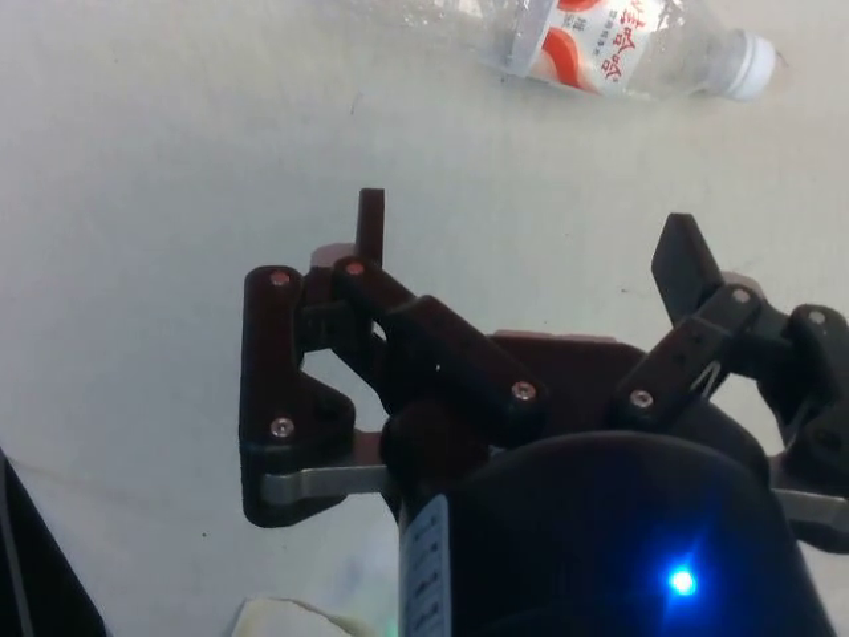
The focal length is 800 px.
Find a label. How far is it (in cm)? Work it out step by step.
Position in the image: (593, 45)
Edge pixels: (546, 27), (645, 51)
Apparent span = √((645 - 546)² + (51 - 27)²) = 102 px
Real span ≈ 4.8 cm
Distance from the camera = focal length × real span / apparent span = 800 × 4.8 / 102 = 37.6 cm
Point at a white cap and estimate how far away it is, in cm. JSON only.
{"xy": [756, 69], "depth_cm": 39.6}
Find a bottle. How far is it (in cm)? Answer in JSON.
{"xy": [650, 49], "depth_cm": 37.5}
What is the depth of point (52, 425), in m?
0.591
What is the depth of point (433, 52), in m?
0.432
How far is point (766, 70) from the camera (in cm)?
39.8
